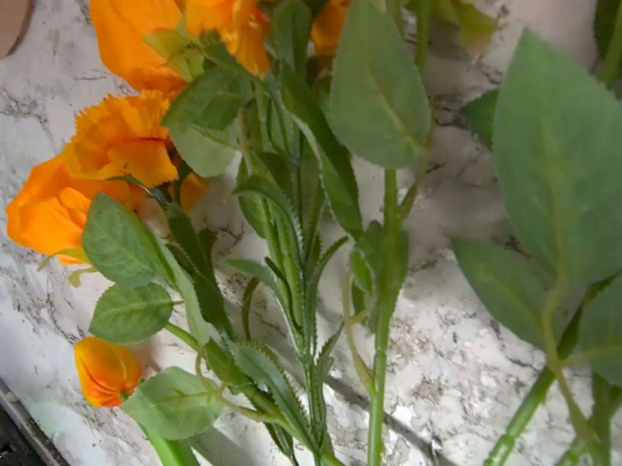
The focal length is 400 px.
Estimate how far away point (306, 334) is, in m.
0.159
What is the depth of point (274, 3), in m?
0.120
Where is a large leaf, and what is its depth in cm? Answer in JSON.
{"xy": [379, 104], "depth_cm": 12.3}
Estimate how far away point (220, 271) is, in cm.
22.9
